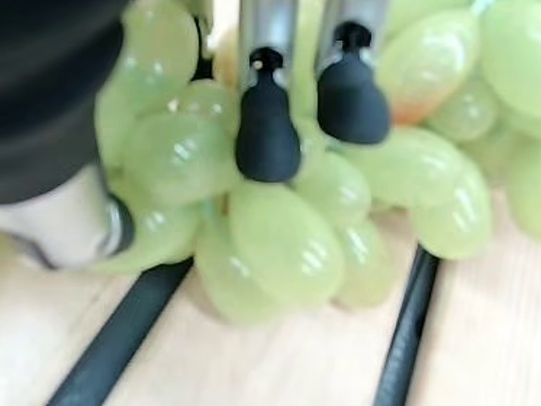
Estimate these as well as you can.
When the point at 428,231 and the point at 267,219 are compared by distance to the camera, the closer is the point at 267,219.
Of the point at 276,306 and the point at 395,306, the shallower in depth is the point at 276,306.
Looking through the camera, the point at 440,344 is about 15.8cm away.
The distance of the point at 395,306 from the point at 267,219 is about 7.0cm.
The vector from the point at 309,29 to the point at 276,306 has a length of 8.4cm.
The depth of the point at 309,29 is 14.0cm.
